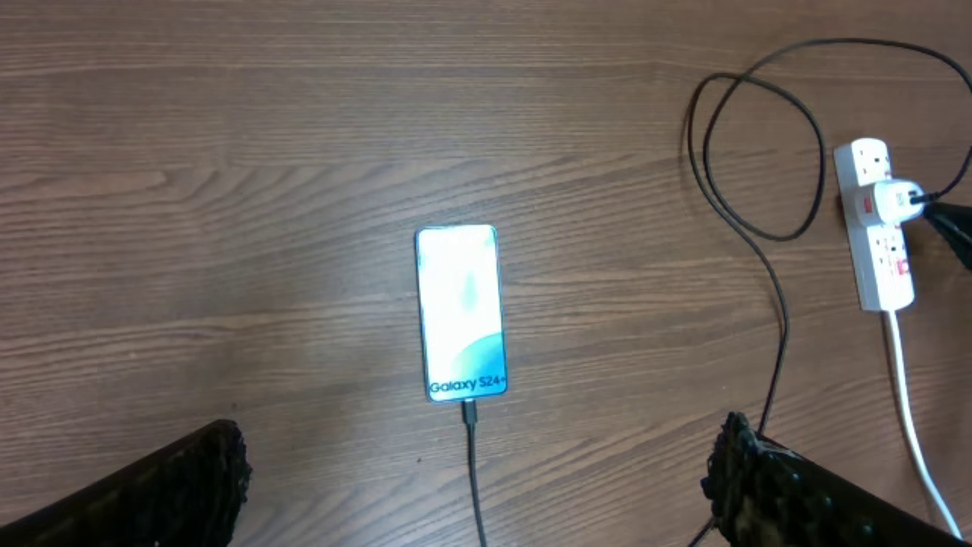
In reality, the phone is 0.073 m wide.
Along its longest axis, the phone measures 0.159 m.
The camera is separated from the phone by 0.456 m.
